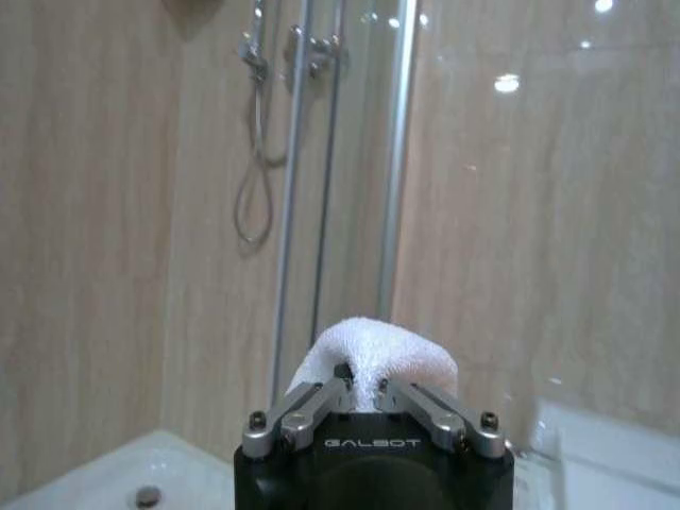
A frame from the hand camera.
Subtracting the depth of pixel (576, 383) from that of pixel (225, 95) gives 352 mm.
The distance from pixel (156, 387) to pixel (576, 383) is 1296 mm.
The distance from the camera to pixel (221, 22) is 1101 mm.
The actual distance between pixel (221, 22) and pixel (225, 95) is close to 179 mm.
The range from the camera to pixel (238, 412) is 1084 mm.
